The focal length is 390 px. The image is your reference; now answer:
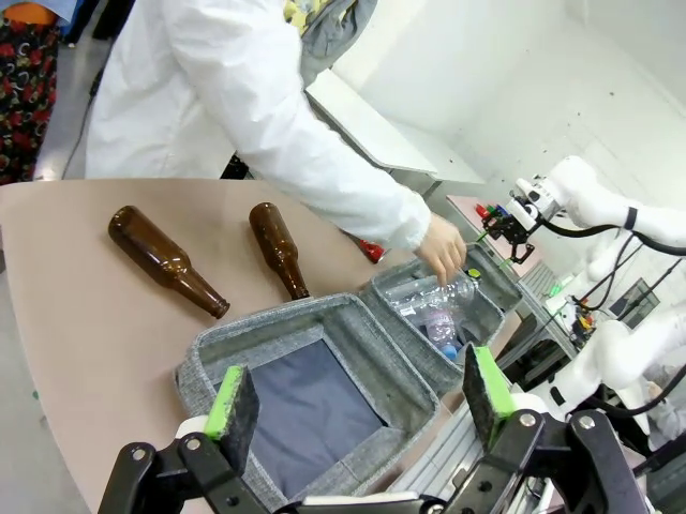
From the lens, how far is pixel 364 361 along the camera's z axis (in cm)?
56.4

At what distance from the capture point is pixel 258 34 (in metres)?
0.43

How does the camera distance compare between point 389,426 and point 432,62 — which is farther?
point 432,62

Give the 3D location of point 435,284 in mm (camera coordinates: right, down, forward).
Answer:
(202, 47, 836)

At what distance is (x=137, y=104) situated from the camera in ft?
1.72

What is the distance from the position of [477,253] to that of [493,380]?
105.6 cm

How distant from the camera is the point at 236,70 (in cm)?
43.6

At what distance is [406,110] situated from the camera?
2819 millimetres

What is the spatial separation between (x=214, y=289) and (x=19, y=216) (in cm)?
30.1

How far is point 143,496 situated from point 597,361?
3.382ft

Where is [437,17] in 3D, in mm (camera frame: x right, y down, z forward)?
(602, -1565, 2086)

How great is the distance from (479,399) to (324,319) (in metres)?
0.48

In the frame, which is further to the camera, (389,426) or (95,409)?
(389,426)

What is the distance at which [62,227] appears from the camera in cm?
42.1

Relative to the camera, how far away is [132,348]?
0.39m

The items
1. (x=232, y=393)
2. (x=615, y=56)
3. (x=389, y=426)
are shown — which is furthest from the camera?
(x=615, y=56)

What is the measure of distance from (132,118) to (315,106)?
3.975 feet

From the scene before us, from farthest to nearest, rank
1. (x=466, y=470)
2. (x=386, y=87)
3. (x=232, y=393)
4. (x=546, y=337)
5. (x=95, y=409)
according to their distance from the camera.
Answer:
(x=386, y=87), (x=546, y=337), (x=466, y=470), (x=95, y=409), (x=232, y=393)

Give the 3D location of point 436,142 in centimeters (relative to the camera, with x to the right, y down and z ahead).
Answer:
(78.2, -100.6, 309.2)

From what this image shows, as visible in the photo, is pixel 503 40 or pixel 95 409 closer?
pixel 95 409

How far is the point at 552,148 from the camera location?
3.44m

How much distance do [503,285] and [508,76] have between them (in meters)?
3.31

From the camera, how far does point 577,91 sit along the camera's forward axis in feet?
10.38
